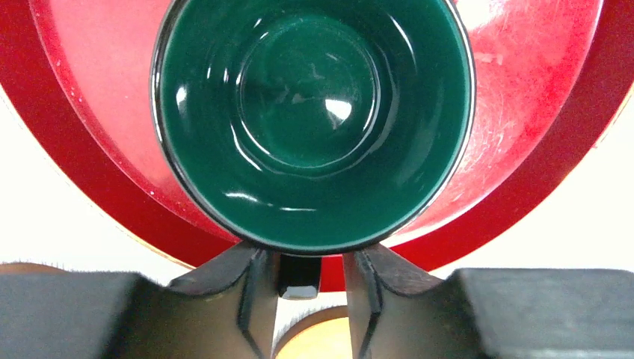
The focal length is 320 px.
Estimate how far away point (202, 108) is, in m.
0.109
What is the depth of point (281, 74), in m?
0.132
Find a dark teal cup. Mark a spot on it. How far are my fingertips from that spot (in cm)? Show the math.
Where the fingertips would meet: at (311, 220), depth ≈ 14.9 cm
Dark teal cup: at (313, 91), depth ≈ 13.4 cm
Forward = object depth − fingertip depth = 13.4 − 14.9 = -1.5 cm
Right of the fingertips ≈ 0.1 cm
Down from the fingertips ≈ -5.5 cm
Distance = √(forward² + right² + down²) = √((-1.5)² + 0.1² + (-5.5)²) = 5.7 cm
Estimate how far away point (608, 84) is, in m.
0.160
